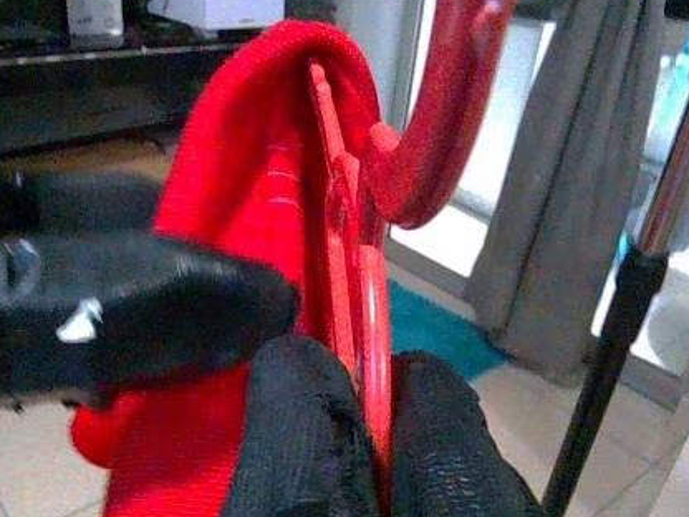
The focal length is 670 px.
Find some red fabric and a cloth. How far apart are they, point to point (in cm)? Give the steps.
Red fabric: at (247, 181), depth ≈ 15.6 cm
Cloth: at (587, 58), depth ≈ 114.0 cm
Offset across the image ≈ 64.4 cm
Depth offset = 114.0 − 15.6 = 98.4 cm
Distance = √(offset across the image² + depth offset²) = √(64.4² + 98.4²) = 117.6 cm
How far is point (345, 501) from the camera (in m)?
0.062
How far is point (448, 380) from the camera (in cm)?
8.3
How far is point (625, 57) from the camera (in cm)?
109.6
